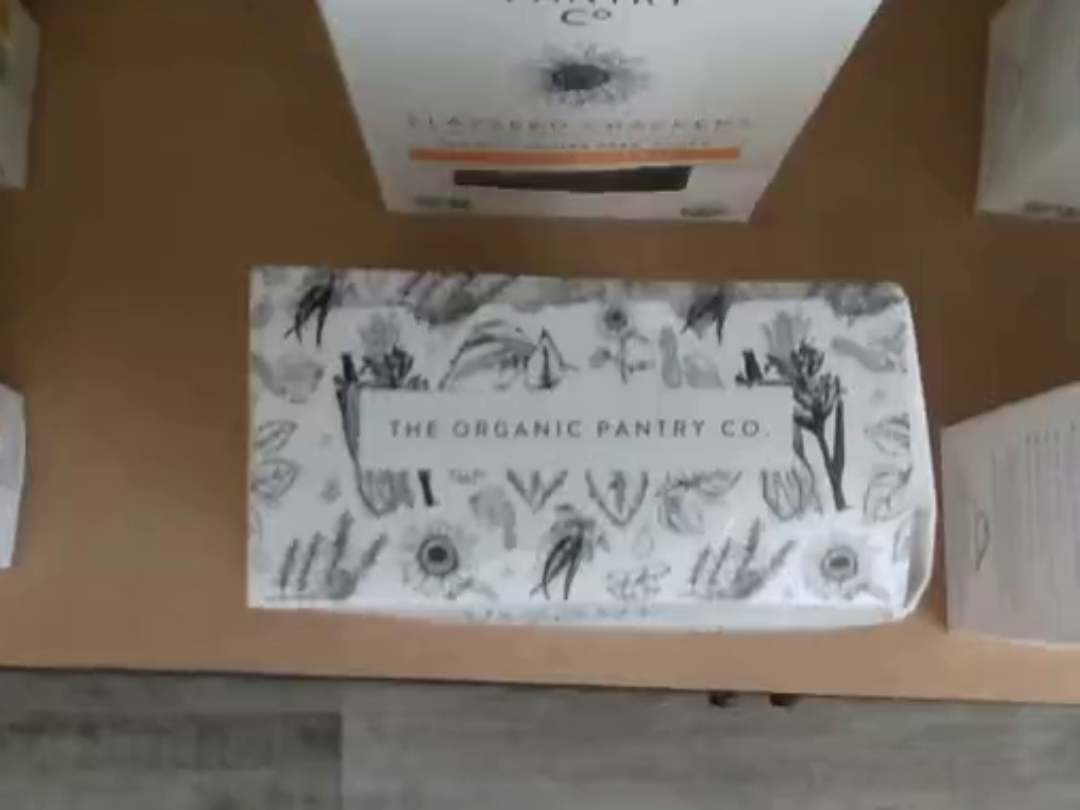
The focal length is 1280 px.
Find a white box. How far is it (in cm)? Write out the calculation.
Location: (538, 81)
Opposite edges: (347, 82), (830, 82)
Size in pixels = 830 − 347 = 483 px
True size ≈ 11.6 cm
Depth = focal length × true size ÷ size in pixels = 1280 × 11.6 ÷ 483 = 30.7 cm
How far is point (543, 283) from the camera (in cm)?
23.6
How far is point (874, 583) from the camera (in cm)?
22.8
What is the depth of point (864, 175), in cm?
42.5
